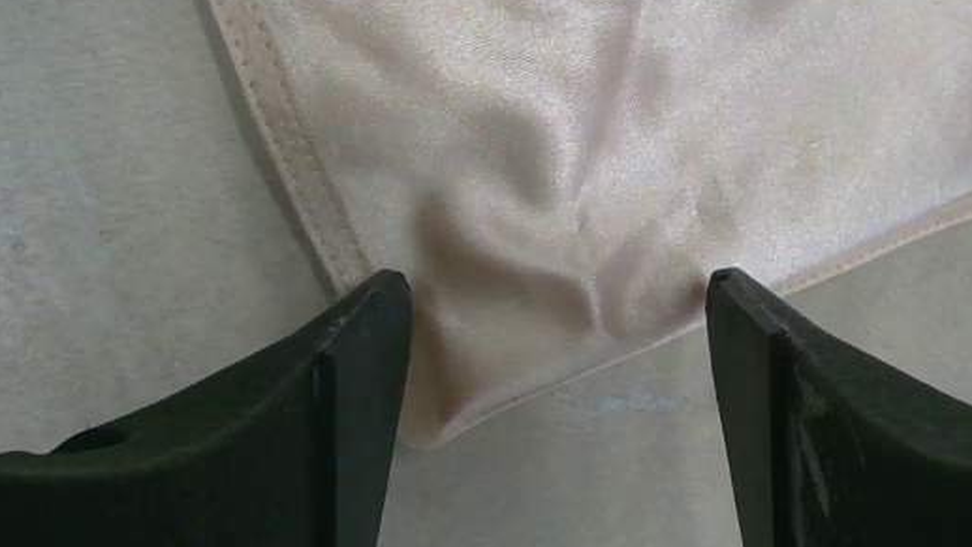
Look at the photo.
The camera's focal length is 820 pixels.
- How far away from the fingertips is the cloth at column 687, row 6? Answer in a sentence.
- The separation between the fingertips and the cloth measures 2.4 in.
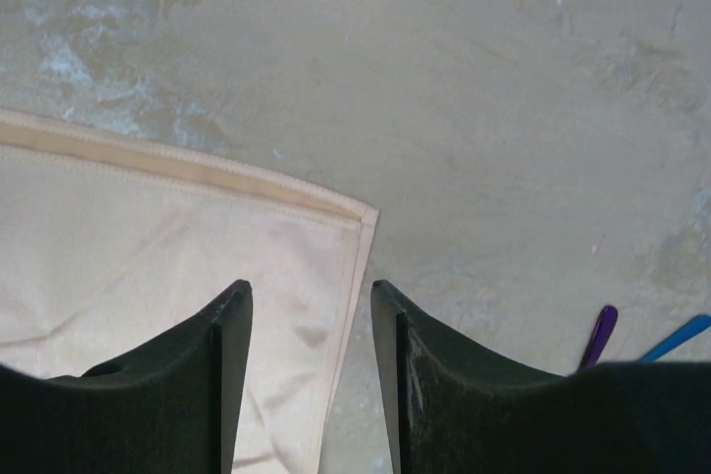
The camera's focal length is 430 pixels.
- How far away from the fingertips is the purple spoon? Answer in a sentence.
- The separation between the fingertips and the purple spoon measures 9.7 in.
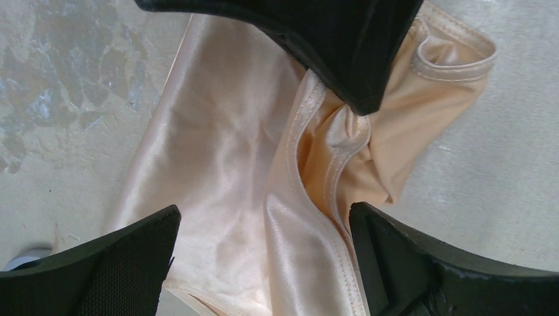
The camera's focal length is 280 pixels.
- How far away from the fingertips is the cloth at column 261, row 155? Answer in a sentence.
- The separation between the fingertips and the cloth at column 261, row 155 measures 1.7 in.
